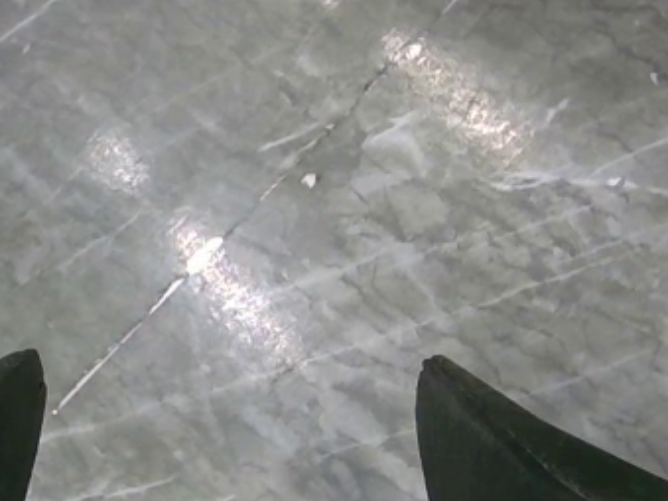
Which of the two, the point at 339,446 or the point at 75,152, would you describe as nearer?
the point at 339,446

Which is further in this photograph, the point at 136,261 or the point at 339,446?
the point at 136,261

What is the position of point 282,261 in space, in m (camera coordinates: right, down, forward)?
(-0.020, 0.004, 0.296)

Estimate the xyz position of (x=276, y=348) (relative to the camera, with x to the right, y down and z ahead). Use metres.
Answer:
(-0.022, 0.037, 0.296)

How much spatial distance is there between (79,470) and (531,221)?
207 millimetres

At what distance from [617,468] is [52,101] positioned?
292mm

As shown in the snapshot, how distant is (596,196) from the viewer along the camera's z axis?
10.60 inches

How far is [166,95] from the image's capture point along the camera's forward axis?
311 mm

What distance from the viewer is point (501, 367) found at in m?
0.275

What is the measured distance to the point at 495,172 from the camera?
0.911ft

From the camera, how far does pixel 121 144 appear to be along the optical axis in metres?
0.315

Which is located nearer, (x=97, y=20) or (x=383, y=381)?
(x=383, y=381)

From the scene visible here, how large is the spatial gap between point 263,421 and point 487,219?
0.369ft

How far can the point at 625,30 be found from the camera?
268mm

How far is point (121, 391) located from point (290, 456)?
77mm

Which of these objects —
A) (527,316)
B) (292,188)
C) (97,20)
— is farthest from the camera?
(97,20)

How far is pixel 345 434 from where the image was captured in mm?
288

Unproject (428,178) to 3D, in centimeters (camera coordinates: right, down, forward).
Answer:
(3.3, -2.5, 28.3)

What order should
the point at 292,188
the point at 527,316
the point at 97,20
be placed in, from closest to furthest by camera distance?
the point at 527,316 < the point at 292,188 < the point at 97,20

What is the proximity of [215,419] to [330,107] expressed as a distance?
5.05 inches

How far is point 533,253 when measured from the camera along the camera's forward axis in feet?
0.898

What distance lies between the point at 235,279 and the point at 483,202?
97 millimetres

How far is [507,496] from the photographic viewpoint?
9.5 cm
